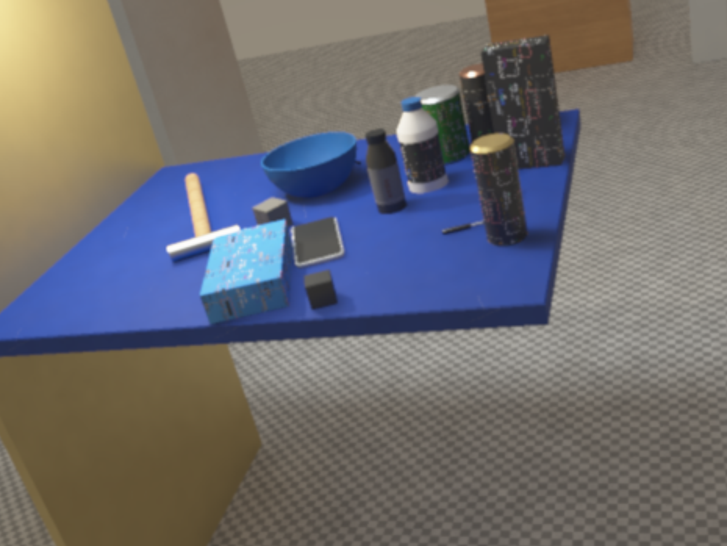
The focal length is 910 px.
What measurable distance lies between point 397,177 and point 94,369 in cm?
64.3

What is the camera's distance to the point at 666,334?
7.127ft

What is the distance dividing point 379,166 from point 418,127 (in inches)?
3.56

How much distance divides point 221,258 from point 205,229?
0.182 m

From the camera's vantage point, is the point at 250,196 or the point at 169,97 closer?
the point at 250,196

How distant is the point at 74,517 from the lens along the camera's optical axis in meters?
1.470

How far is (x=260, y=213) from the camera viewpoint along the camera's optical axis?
1371mm

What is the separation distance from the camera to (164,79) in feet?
8.738

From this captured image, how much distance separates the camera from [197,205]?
1.493 metres

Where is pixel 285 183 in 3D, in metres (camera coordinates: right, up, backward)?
(-0.124, 0.140, -1.434)

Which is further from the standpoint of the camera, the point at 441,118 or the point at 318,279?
the point at 441,118

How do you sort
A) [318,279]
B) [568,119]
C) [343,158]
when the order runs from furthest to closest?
[568,119] > [343,158] > [318,279]

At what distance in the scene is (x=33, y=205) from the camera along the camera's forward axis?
1.445 m

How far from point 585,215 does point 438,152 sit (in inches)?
62.16

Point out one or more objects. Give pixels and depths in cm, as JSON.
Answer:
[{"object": "cube", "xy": [321, 290], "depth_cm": 111.6}, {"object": "bottle", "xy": [385, 172], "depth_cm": 131.2}, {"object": "hammer", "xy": [200, 226], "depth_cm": 140.7}, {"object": "box", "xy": [247, 273], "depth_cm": 116.5}]

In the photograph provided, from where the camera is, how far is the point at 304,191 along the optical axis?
56.76 inches

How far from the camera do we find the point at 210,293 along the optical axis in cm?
113.8

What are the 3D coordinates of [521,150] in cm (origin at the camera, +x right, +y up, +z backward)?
(23.4, 18.1, -136.2)
